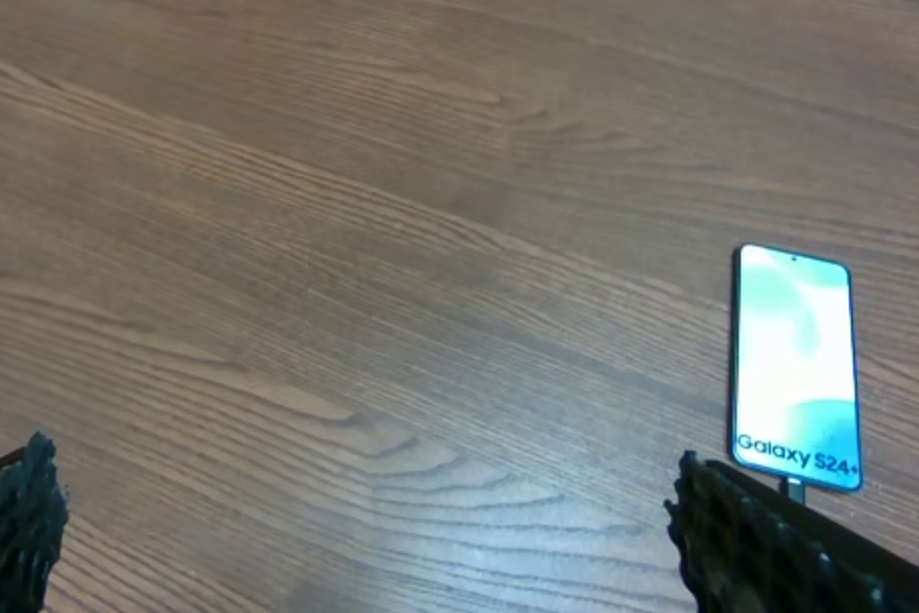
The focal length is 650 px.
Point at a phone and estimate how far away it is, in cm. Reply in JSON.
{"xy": [797, 431], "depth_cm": 40.0}
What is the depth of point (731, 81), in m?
0.539
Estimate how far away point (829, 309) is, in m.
0.436
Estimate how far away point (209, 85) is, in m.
0.537
